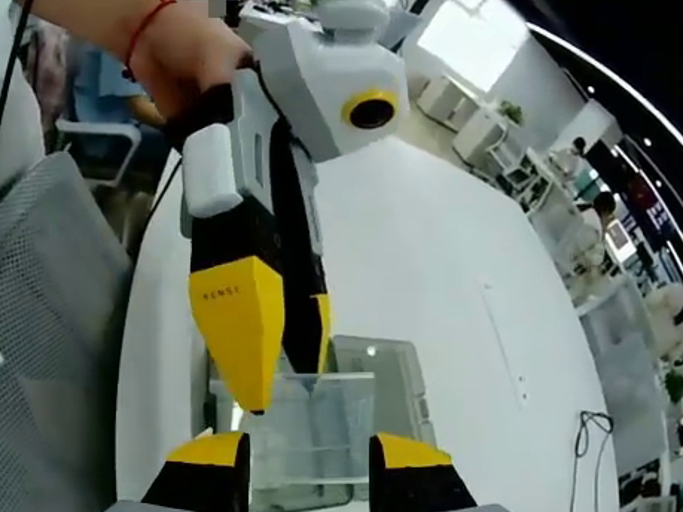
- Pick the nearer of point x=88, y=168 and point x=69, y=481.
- point x=69, y=481
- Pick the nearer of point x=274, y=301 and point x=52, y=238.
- point x=274, y=301
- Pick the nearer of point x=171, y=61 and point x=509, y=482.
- point x=171, y=61
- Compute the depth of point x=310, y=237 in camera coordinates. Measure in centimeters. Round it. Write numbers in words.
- eighteen centimetres
